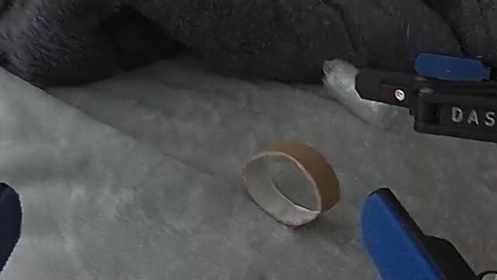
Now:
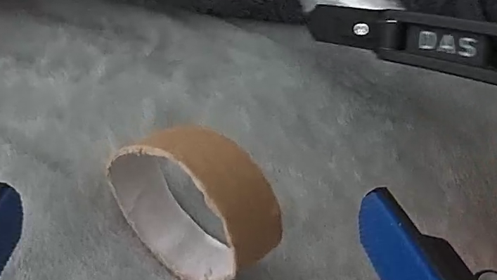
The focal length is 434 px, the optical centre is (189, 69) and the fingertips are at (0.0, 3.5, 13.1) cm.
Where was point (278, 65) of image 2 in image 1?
[324, 111]
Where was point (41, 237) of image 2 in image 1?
[210, 208]
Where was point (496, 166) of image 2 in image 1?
[492, 175]
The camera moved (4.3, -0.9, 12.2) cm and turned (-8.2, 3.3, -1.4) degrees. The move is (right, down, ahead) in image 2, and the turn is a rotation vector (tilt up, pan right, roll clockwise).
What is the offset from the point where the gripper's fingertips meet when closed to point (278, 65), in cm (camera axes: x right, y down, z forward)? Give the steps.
Same point in image 1: (324, 111)
Lens distortion: too large to triangulate
Depth by eye ≈ 22.8 cm
Right of the camera = (x - centre x) · depth / focal length = (278 - 189) · 22.8 / 434 = 4.7 cm
Down from the camera = (y - centre y) · depth / focal length = (65 - 69) · 22.8 / 434 = -0.2 cm
Offset = (right, down, depth) - fingertips = (4.7, -0.2, 22.8) - (0.0, 3.5, 13.1) = (4.7, -3.7, 9.7) cm
Between the fingers? no
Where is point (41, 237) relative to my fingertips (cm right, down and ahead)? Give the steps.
Same point in image 1: (210, 208)
Lens distortion: too large to triangulate
Depth by eye ≈ 12.4 cm
Right of the camera ≈ -4.7 cm
Down from the camera ≈ 5.3 cm
Offset = (right, down, depth) - fingertips = (-4.7, 5.3, 12.4) - (0.0, 3.5, 13.1) = (-4.7, 1.8, -0.7) cm
Between the fingers? maybe
